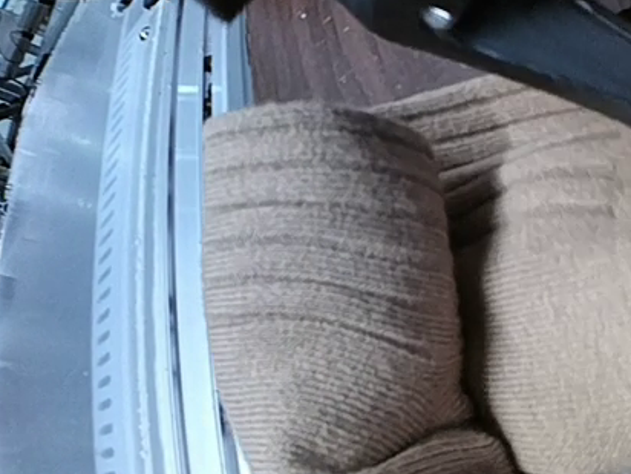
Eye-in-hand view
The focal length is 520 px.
Prompt: How much is the distance from the surface at column 371, row 128 to the surface at column 501, row 197? Use a full sentence.
Response: The surface at column 371, row 128 and the surface at column 501, row 197 are 2.3 centimeters apart.

Prompt: Give the 3D distance separating the surface at column 550, row 215 and the surface at column 134, row 427. Use a full sentence.
Response: Going straight from the surface at column 550, row 215 to the surface at column 134, row 427 covers 17.3 centimeters.

Prompt: Give the depth of the surface at column 187, row 465 relative to the camera. Use a full sentence.
Response: The depth of the surface at column 187, row 465 is 15.5 centimeters.

